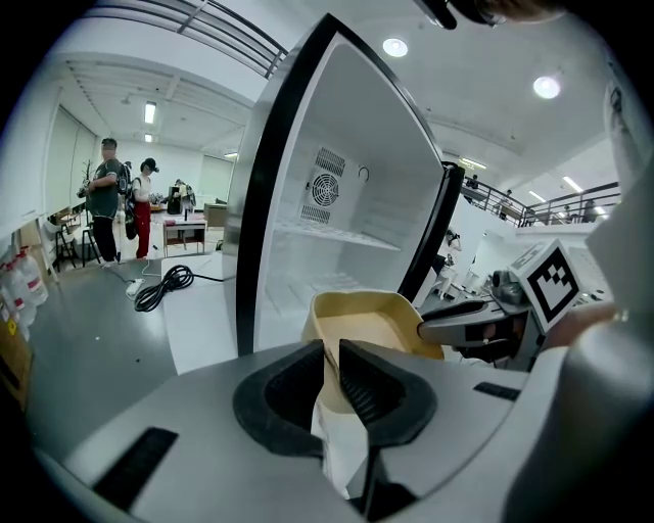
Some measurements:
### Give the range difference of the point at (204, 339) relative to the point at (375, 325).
Around 3.4cm deeper.

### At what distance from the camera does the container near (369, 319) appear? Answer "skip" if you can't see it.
The container near (369, 319) sits about 19.0cm away.

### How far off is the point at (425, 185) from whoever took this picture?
Close to 34.1cm.

